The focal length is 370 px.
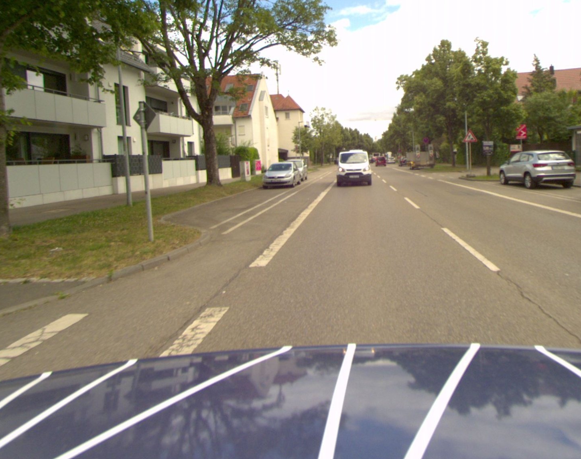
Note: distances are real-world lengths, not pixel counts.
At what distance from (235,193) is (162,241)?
9.57 meters

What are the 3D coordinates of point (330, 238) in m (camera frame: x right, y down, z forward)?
(0.89, 0.19, 7.75)

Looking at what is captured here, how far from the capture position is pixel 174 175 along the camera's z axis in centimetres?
2433

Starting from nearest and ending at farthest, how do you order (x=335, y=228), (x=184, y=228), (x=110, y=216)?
(x=335, y=228) → (x=184, y=228) → (x=110, y=216)

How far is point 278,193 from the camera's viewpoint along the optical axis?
61.4 feet

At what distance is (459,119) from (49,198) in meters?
30.9

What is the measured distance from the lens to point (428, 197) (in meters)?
13.7

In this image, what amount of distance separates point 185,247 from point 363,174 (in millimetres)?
14966

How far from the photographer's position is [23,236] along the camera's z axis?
944 cm

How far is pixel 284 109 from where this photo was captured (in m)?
65.6

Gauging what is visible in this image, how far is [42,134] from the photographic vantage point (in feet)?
56.1

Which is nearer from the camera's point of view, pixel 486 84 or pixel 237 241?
pixel 237 241

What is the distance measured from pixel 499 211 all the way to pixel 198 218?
892 cm

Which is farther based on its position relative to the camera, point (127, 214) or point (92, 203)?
point (92, 203)

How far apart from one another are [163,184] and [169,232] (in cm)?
1499

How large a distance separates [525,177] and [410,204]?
6121mm

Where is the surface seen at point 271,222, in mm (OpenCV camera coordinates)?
(-440, -212, 10170)

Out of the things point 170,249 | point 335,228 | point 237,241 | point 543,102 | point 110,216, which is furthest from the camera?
point 543,102

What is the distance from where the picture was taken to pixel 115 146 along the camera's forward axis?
2027cm

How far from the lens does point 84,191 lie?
57.4 feet

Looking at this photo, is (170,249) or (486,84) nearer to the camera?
(170,249)

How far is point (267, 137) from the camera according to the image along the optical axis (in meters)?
44.0

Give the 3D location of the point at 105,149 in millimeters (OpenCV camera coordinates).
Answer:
(-8982, -4130, 19580)
